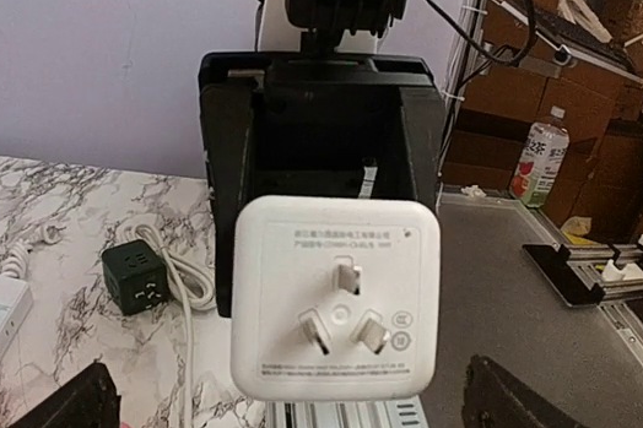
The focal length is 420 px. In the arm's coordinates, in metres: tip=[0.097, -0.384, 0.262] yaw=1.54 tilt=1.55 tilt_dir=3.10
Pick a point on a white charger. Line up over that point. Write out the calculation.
White charger: pixel (336, 278)
Going straight down, the gripper lands at: (286, 402)
Gap right in the image ≈ 0.009 m
Gap up in the image ≈ 0.022 m
Image right, in the arm's axes = (cos(yaw), sin(yaw)) = (cos(1.54), sin(1.54)) = (0.031, 1.000)
Image up, in the arm's axes = (-sin(yaw), cos(yaw)) = (-1.000, 0.031)
Move = gap right * image right + gap up * image up = 0.009 * (0.031, 1.000) + 0.022 * (-1.000, 0.031) = (-0.022, 0.010) m
New position = tip + move = (0.097, -0.384) + (-0.022, 0.010) = (0.075, -0.374) m
Length of the move = sqrt((-0.022)^2 + 0.010^2) = 0.024 m
Lined up before the move (within 0.02 m)? 0.024 >= 0.02, so no
